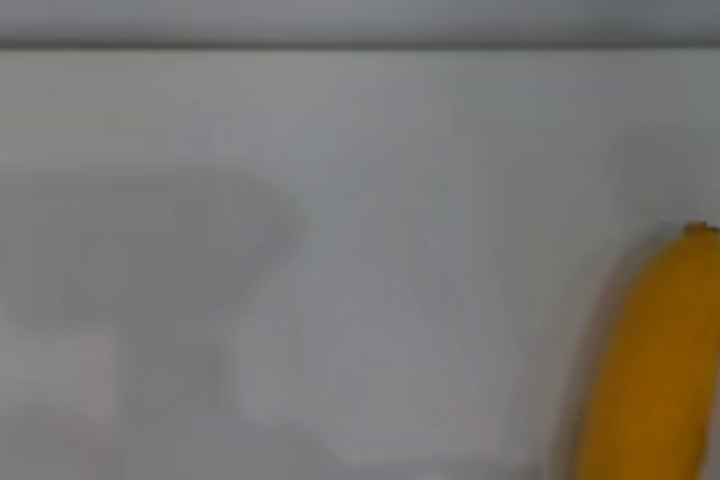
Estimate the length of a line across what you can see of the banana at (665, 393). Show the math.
Real size ≈ 4.2 cm
Edge pixels: (591, 383), (714, 400)
Apparent size = √((714 − 591)² + (400 − 383)²) = 124 px
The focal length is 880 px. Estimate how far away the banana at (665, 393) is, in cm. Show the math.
Distance = focal length × real size ÷ apparent size = 880 × 4.2 ÷ 124 = 29.8 cm
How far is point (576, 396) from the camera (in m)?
0.312
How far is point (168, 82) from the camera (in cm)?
31.7
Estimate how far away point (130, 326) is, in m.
0.280
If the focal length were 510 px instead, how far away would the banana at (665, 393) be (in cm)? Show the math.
Distance = focal length × real size ÷ apparent size = 510 × 4.2 ÷ 124 = 17.3 cm
